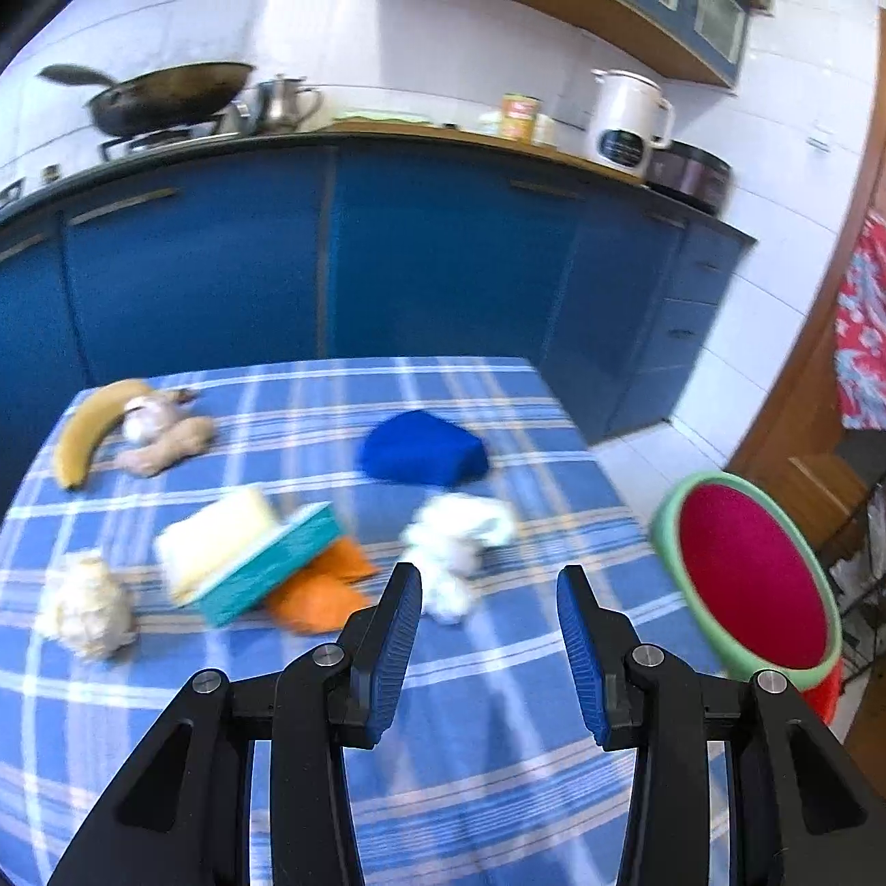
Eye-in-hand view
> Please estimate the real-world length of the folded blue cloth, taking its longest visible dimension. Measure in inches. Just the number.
3.6
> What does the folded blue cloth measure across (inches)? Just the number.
2.2
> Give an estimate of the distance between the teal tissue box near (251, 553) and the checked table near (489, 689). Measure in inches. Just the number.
5.6
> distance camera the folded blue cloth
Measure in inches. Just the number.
11.4
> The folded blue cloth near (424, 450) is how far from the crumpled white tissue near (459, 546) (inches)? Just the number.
3.4
